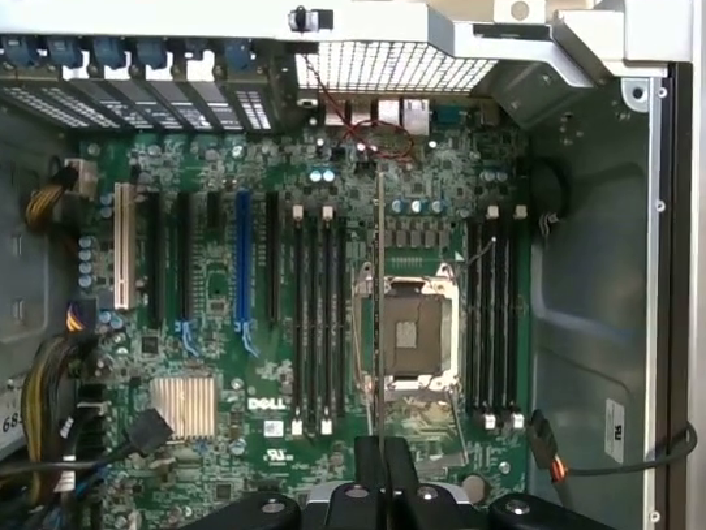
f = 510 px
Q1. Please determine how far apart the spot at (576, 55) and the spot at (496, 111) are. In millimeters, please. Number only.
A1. 118

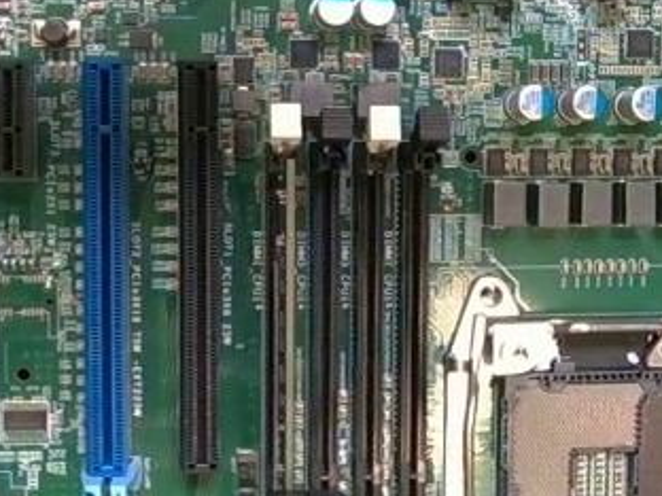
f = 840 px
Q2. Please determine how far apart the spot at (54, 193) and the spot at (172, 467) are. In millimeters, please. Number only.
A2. 69

